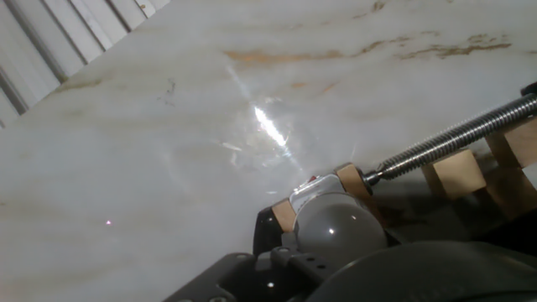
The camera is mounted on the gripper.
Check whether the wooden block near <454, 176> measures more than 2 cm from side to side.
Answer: yes
